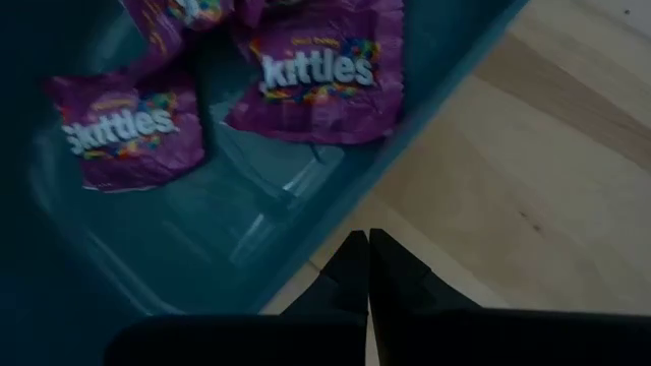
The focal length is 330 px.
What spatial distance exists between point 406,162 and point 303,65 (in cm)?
6.6

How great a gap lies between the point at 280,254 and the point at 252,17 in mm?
121

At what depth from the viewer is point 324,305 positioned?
5.9 cm

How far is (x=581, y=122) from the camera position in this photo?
0.137 metres

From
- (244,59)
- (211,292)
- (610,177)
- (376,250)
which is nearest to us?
(376,250)

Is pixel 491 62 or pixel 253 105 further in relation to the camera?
pixel 253 105

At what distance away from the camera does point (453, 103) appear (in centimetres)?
14.9

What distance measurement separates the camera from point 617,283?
13.7cm

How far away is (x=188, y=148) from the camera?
18.3cm

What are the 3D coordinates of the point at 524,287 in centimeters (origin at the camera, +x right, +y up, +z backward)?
(8.6, -4.5, -14.5)

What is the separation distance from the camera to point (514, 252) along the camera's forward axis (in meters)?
0.145

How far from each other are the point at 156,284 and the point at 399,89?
176mm

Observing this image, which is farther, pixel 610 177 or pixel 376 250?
pixel 610 177

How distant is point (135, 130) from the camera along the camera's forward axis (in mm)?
185

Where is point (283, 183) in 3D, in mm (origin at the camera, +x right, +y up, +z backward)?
(-24, 1, -176)

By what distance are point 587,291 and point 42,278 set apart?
281 millimetres

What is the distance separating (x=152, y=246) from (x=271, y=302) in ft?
0.275

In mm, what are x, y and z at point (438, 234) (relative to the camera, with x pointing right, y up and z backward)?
(51, -23, -152)

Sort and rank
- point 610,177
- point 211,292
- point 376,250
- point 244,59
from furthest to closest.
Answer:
point 211,292
point 244,59
point 610,177
point 376,250

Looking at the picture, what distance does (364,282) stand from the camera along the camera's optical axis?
68 millimetres

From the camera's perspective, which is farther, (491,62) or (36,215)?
(36,215)

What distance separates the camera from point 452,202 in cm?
15.0

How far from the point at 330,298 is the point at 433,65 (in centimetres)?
12.8
